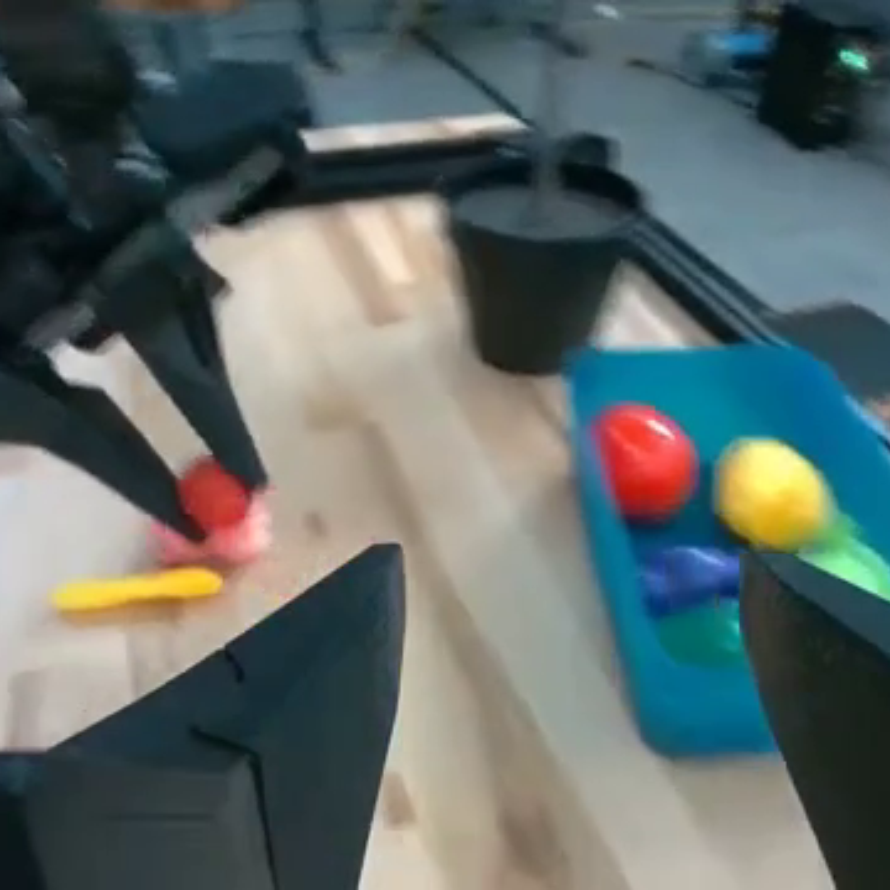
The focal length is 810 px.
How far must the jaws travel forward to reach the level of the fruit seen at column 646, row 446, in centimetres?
24.7 centimetres.
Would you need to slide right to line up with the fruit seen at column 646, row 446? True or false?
True.
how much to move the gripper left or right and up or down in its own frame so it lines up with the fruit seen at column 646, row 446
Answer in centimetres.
4.8 centimetres to the right, then 7.5 centimetres down.
